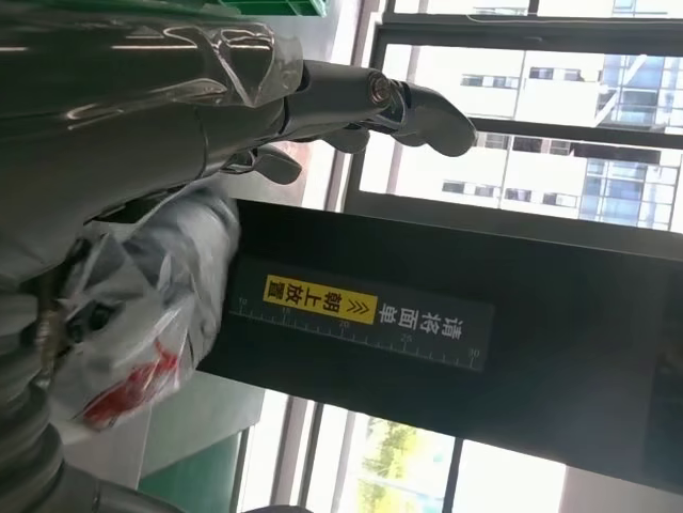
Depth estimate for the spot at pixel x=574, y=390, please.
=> 26.3cm.
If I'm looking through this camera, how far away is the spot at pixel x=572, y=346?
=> 26.5cm.
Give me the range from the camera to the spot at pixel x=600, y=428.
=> 25.8cm.
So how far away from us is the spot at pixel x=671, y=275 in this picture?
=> 25.2cm.
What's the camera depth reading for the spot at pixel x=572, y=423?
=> 26.3cm.
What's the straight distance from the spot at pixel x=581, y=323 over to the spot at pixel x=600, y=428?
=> 6.0cm.
